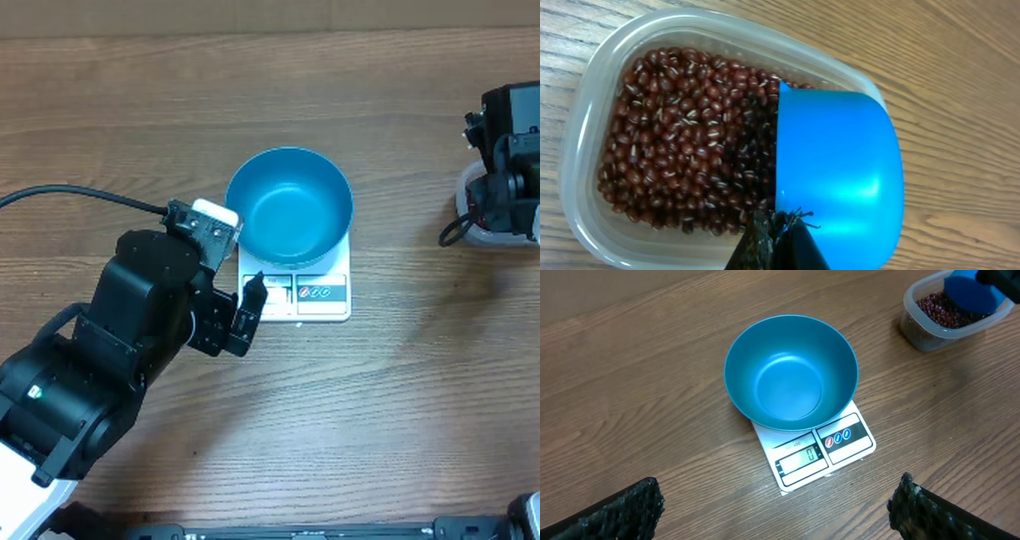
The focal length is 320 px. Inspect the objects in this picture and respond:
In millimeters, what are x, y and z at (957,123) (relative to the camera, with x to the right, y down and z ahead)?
(192, -13, 337)

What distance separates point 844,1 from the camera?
0.246 m

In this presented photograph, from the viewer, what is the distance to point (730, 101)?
0.169 metres

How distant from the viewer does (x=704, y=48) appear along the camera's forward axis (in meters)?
0.159

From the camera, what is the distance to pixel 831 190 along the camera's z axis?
0.339 feet

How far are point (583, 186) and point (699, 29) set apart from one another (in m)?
0.076

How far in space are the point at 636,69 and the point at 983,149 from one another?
1.251ft

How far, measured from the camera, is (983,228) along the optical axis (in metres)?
0.392

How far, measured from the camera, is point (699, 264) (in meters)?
0.147

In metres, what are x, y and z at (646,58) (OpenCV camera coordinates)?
(-0.066, -0.037, 0.154)

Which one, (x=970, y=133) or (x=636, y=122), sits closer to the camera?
(x=636, y=122)

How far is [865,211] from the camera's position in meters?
0.106

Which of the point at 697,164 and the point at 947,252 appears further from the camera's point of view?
the point at 947,252

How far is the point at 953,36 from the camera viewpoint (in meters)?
0.315

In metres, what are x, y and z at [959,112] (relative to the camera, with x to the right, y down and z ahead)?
(0.195, -0.024, 0.338)

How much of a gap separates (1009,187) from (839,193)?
0.419 m

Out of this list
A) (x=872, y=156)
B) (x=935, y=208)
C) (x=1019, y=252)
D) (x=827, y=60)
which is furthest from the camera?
(x=1019, y=252)

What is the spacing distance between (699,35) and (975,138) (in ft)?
1.130

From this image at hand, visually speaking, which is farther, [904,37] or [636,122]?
[904,37]

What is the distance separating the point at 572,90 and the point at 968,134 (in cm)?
37.1

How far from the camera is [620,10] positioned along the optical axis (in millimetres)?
177

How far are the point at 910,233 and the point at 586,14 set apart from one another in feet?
1.081

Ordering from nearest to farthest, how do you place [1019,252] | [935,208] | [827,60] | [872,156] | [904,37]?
1. [872,156]
2. [827,60]
3. [904,37]
4. [935,208]
5. [1019,252]
